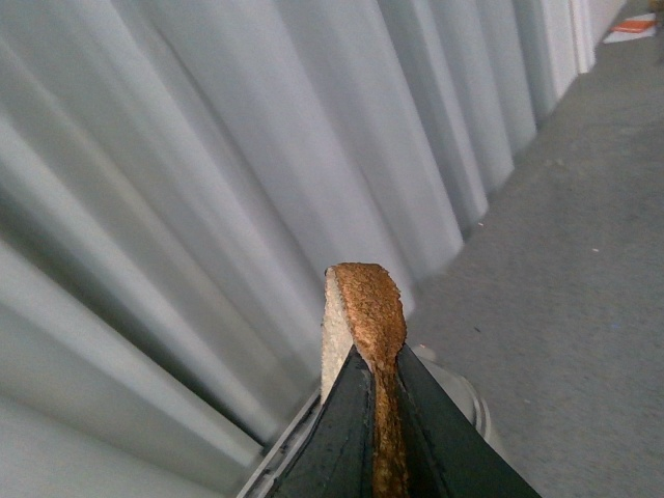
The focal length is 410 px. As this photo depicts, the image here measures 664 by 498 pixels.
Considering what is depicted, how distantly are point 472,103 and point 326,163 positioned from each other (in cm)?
34.2

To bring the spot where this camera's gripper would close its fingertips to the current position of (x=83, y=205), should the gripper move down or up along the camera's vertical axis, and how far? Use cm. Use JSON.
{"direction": "up", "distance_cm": 6.2}

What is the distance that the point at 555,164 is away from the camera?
0.756 m

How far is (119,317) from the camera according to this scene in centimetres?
36.4

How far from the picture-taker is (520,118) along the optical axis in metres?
0.800

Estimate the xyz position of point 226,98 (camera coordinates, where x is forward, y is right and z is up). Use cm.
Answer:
(42.0, -10.8, 15.9)

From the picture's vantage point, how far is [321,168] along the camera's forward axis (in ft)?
1.589

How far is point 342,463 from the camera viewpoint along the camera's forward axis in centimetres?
6.2

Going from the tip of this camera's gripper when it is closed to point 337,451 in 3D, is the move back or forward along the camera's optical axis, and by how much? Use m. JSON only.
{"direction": "back", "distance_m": 0.036}

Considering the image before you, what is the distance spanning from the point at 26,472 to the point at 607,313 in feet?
1.929

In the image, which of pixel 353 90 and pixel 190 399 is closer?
pixel 190 399

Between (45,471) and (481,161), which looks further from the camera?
(481,161)

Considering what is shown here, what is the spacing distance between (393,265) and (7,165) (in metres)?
0.431

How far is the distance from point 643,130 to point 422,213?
1.440ft

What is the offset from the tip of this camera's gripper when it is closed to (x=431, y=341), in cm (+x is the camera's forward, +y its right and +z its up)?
(48.3, 13.1, -10.2)

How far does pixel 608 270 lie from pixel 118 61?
1.975 feet

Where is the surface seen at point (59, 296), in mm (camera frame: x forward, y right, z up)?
(318, -212, -33)

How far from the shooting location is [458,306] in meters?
0.608

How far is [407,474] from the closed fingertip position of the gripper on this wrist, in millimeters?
33

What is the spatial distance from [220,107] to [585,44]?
0.917 metres

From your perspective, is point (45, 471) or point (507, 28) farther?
point (507, 28)

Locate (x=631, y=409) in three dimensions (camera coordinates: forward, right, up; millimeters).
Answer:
(402, 293, -153)

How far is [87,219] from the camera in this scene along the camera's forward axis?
0.336 metres

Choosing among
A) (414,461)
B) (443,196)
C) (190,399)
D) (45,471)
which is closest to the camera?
(414,461)

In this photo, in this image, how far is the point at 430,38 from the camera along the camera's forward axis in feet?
1.852

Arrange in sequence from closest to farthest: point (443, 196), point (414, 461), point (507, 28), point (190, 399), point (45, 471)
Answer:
point (414, 461) < point (45, 471) < point (190, 399) < point (443, 196) < point (507, 28)

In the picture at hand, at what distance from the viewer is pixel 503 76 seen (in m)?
0.732
